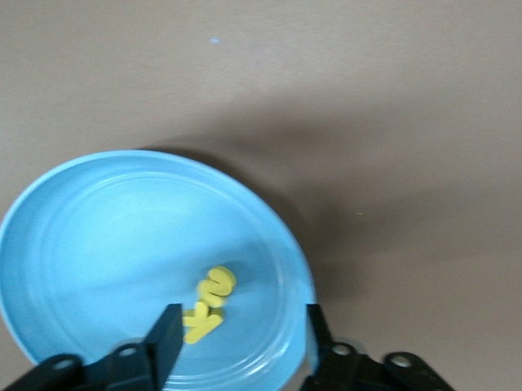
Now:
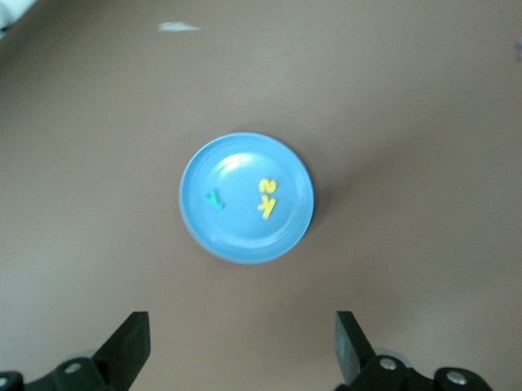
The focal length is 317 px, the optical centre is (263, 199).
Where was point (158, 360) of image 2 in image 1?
out of view
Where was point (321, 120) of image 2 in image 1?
[388, 198]
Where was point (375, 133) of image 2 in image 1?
[479, 265]
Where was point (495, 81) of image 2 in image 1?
out of view
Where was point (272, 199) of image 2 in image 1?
[217, 315]
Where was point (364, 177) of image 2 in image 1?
[415, 334]
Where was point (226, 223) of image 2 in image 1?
[102, 322]
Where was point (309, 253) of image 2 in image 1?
out of view
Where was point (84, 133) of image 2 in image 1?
out of view
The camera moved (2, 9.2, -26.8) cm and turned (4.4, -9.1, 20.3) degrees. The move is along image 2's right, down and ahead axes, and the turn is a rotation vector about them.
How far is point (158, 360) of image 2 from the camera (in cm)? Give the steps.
In image 1: out of view, so can't triangulate
Depth by eye ≈ 57.8 cm
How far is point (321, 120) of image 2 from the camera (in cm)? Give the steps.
In image 1: (388, 198)
Lens distortion: small
Without the rotation = (388, 198) rotated by (-4.4, 9.1, -20.3) degrees = (445, 167)
Disparity in x = 445 - 321 = 124 px
Pixels from centre = 445 - 263 = 182 px
Depth = (focal length · move right - pixels from centre · move ahead) / disparity = (317 · 2 - 182 · (-26.8)) / 124 = (634 - (-4877.6)) / 124 = 5511.6 / 124 = 44.4 cm
